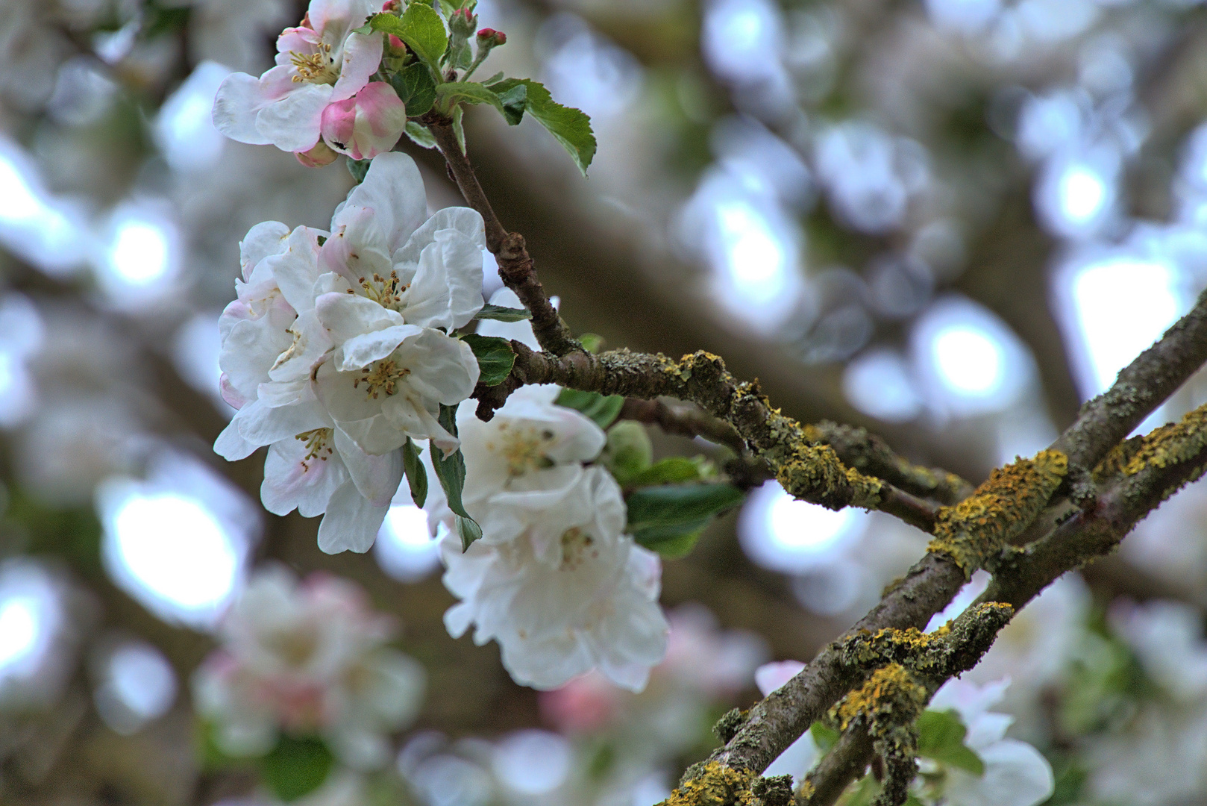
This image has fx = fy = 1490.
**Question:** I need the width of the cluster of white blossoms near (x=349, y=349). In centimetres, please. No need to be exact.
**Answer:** 6 centimetres

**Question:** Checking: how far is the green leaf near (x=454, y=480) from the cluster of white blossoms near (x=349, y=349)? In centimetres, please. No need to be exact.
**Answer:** 5 centimetres

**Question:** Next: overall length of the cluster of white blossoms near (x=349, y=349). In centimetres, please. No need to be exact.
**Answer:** 9 centimetres

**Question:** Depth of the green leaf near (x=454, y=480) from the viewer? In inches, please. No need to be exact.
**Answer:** 15 inches

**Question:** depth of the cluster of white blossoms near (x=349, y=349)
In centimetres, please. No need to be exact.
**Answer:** 34 centimetres

